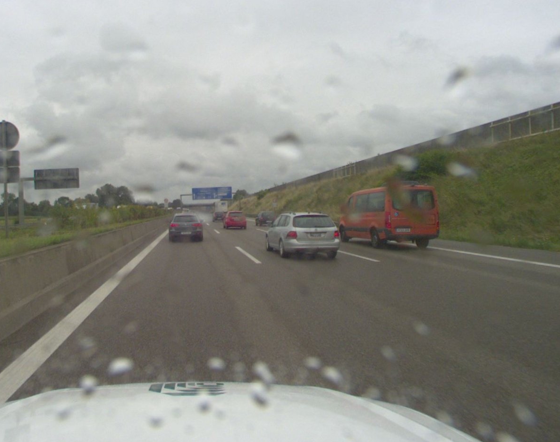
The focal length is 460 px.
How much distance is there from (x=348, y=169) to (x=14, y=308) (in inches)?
2895

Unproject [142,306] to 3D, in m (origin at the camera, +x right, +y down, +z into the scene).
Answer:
(-2.19, 1.35, 6.96)

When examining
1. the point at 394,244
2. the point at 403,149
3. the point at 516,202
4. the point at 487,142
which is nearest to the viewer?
the point at 394,244

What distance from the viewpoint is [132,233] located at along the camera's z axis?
1859cm

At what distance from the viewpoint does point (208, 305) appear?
23.9ft

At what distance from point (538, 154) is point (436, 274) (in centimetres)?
2566

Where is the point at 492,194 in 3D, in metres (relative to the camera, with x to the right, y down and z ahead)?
(12.41, -1.65, 31.64)

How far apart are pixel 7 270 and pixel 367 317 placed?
495 centimetres

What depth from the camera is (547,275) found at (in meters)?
11.6

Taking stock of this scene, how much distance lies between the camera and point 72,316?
623 cm

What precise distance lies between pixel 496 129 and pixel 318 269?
115 feet

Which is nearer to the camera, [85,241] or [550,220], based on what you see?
[85,241]

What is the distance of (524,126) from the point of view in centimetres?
3915

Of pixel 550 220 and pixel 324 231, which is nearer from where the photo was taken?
pixel 324 231

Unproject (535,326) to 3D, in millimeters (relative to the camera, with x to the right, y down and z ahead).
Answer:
(3061, 1293, 6642)

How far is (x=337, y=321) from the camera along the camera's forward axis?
6486 mm

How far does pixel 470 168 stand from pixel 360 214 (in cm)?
2199

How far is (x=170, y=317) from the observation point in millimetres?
6367

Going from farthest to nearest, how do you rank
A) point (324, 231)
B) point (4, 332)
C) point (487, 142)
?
point (487, 142) → point (324, 231) → point (4, 332)

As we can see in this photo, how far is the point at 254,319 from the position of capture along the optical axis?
6527 mm

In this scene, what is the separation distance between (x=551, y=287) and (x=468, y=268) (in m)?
2.90

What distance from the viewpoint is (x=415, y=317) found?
697 centimetres

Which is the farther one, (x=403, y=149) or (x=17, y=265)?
(x=403, y=149)
